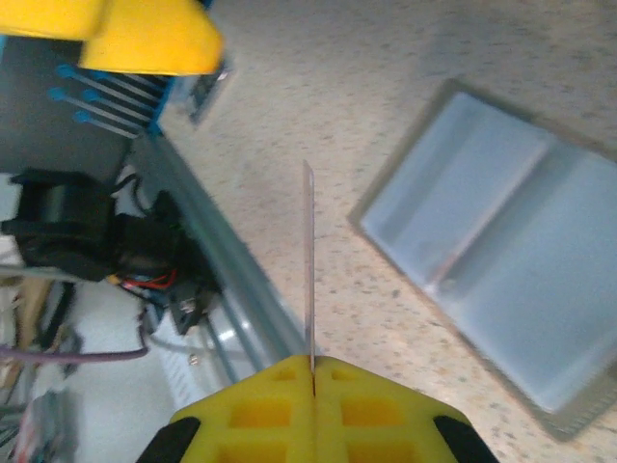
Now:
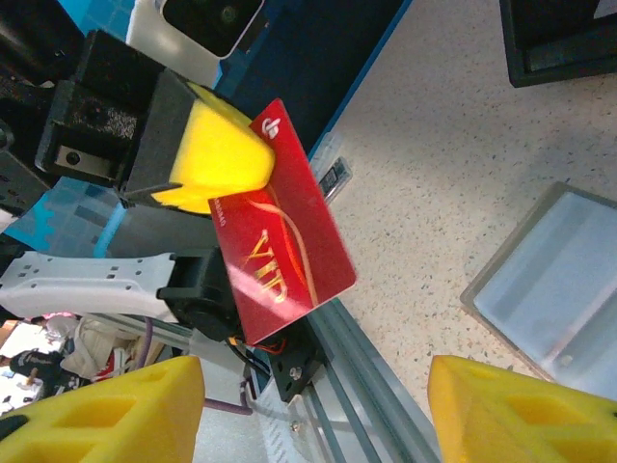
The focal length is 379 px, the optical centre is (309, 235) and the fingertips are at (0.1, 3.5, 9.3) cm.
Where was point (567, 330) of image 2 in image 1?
[450, 253]
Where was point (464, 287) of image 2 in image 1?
[352, 205]
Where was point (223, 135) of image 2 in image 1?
out of view
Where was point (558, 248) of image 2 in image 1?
[446, 160]
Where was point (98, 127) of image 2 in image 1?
out of view
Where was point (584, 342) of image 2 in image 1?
[465, 266]
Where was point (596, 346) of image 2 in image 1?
[474, 271]
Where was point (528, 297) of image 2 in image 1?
[415, 217]
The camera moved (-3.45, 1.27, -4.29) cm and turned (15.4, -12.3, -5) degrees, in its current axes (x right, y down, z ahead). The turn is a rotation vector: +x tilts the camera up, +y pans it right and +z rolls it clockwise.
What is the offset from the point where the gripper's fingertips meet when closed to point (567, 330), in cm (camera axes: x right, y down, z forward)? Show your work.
Match in image 1: (450, 253)
Lens distortion: small
Corrected for the turn = (450, 253) rotated by (-15.4, 12.3, 5) degrees = (558, 387)
Shift in y = 387 - 330 = 57 px
Pixels from centre = 387 - 235 = 152 px
Depth = (focal length · move down - pixels from centre · move ahead) / shift = (379 · 1.27 - 152 · (-4.29)) / 57 = (481.33 - (-652.08)) / 57 = 1133.41 / 57 = 19.9 cm
Right of the camera ≈ 13.8 cm
Down from the camera ≈ 5.0 cm
Offset = (right, down, depth) - fingertips = (13.8, 5.0, 19.9) - (0.1, 3.5, 9.3) = (13.7, 1.5, 10.6) cm
Is that point where the fingertips would close? no
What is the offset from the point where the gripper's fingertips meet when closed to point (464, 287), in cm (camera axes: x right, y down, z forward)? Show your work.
Match in image 1: (352, 205)
Lens distortion: small
Corrected for the turn = (352, 205) rotated by (-15.4, 12.3, 5) degrees = (438, 317)
Shift in y = 317 - 287 = 30 px
Pixels from centre = 317 - 235 = 82 px
Depth = (focal length · move down - pixels from centre · move ahead) / shift = (379 · 1.27 - 82 · (-4.29)) / 30 = (481.33 - (-351.78)) / 30 = 833.11 / 30 = 27.8 cm
Right of the camera = (x - centre x) · depth / focal length = (464 - 309) · 27.8 / 379 = 11.4 cm
Down from the camera = (y - centre y) · depth / focal length = (287 - 235) · 27.8 / 379 = 3.8 cm
Offset = (right, down, depth) - fingertips = (11.4, 3.8, 27.8) - (0.1, 3.5, 9.3) = (11.3, 0.3, 18.5) cm
Is that point where the fingertips would close? no
